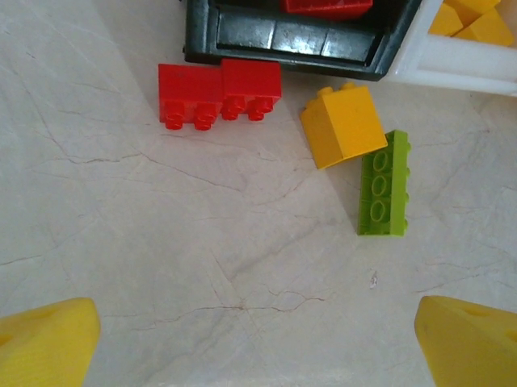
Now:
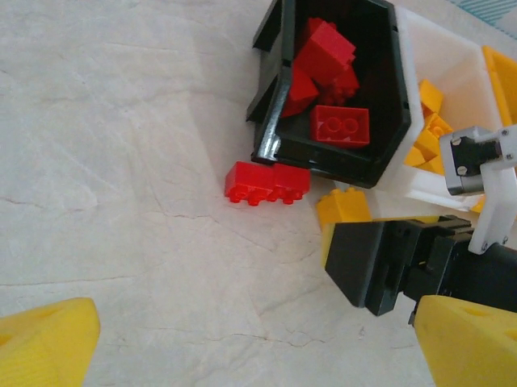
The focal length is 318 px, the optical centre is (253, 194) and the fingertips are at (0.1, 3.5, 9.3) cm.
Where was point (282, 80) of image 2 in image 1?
out of view
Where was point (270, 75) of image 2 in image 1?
out of view
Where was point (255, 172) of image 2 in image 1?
[192, 78]
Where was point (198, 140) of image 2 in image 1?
[108, 41]
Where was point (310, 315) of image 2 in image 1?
[302, 268]
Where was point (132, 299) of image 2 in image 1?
[41, 287]
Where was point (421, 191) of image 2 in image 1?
[459, 75]
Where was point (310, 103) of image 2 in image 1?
out of view
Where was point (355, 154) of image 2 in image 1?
[352, 27]
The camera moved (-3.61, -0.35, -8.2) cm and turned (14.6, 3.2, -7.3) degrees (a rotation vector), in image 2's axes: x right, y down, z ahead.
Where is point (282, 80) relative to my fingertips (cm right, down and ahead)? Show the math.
Same point in image 1: out of view, so can't triangulate
Estimated depth ≈ 22.7 cm
Right of the camera = (x - centre x) * depth / focal length = (282 - 253) * 22.7 / 318 = 2.1 cm
Down from the camera = (y - centre y) * depth / focal length = (80 - 194) * 22.7 / 318 = -8.1 cm
Offset = (right, down, depth) - fingertips = (2.1, -8.1, 22.7) - (0.1, 3.5, 9.3) = (2.0, -11.6, 13.4) cm
Would closing now pinch that exact spot? no
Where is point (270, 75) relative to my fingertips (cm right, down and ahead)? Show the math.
Same point in image 1: out of view, so can't triangulate
Estimated depth ≈ 25.2 cm
Right of the camera = (x - centre x) * depth / focal length = (270 - 253) * 25.2 / 318 = 1.3 cm
Down from the camera = (y - centre y) * depth / focal length = (75 - 194) * 25.2 / 318 = -9.4 cm
Offset = (right, down, depth) - fingertips = (1.3, -9.4, 25.2) - (0.1, 3.5, 9.3) = (1.2, -12.9, 15.9) cm
Would closing now pinch that exact spot? no
